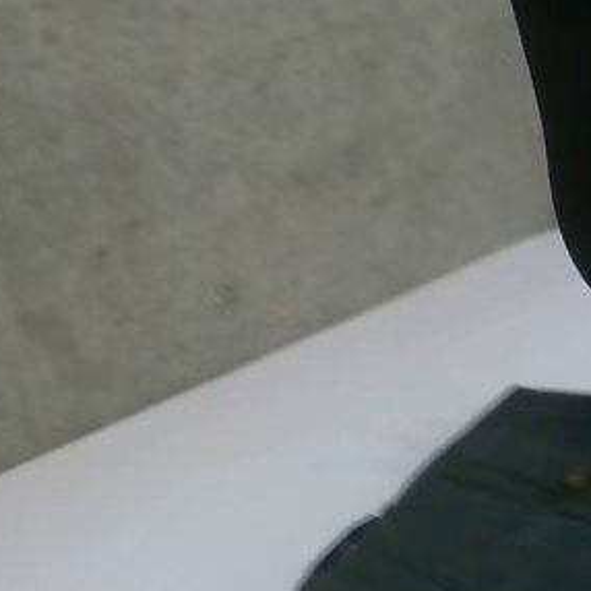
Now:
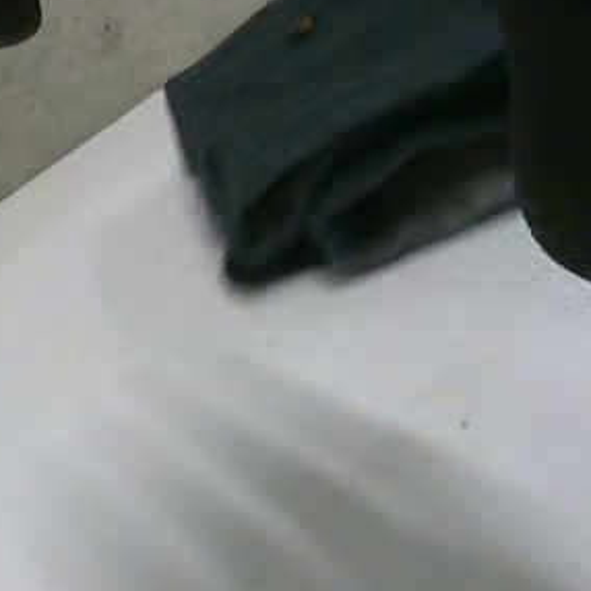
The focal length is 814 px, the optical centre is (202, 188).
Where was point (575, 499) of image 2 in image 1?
out of view
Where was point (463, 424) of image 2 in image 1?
out of view
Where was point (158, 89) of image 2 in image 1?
[261, 356]
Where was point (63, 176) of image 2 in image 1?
[157, 427]
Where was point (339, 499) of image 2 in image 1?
out of view
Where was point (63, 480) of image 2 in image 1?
out of view
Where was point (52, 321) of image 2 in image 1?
out of view
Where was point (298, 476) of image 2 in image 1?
out of view
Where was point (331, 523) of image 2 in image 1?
out of view
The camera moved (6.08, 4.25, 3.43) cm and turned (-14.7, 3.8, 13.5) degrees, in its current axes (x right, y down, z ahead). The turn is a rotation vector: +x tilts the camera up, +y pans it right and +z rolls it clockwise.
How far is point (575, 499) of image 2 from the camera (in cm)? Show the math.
In image 1: out of view, so can't triangulate
Estimated depth ≈ 18.9 cm
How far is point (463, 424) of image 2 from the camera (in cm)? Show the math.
In image 1: out of view, so can't triangulate
Estimated depth ≈ 22.6 cm
